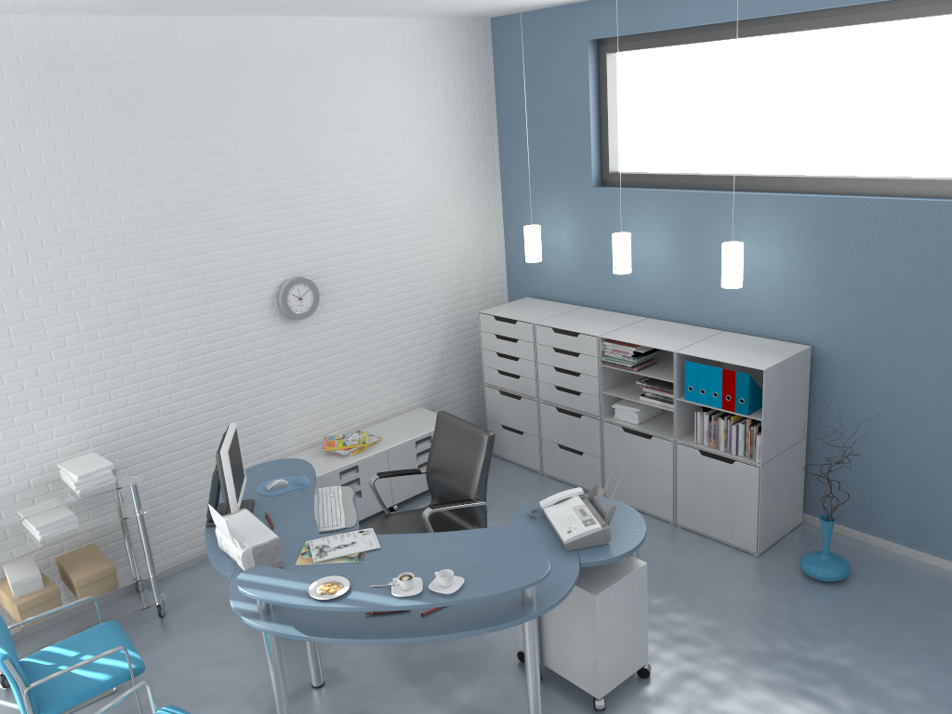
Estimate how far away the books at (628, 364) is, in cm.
529.1
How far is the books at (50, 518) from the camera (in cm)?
429.2
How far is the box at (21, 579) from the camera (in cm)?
425.0
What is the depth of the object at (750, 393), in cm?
465.5
